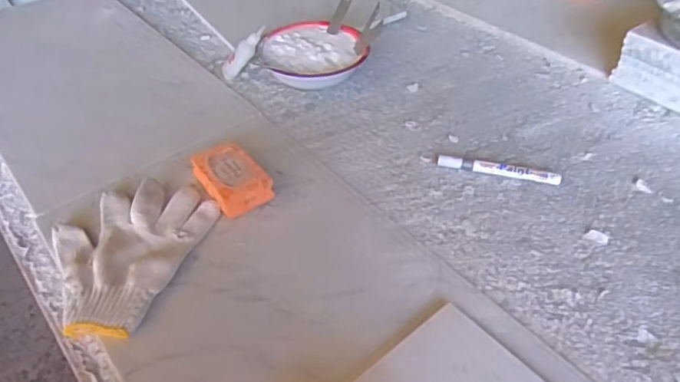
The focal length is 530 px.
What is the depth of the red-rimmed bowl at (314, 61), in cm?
82.2
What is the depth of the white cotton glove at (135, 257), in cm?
54.7
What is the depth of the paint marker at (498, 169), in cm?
64.0
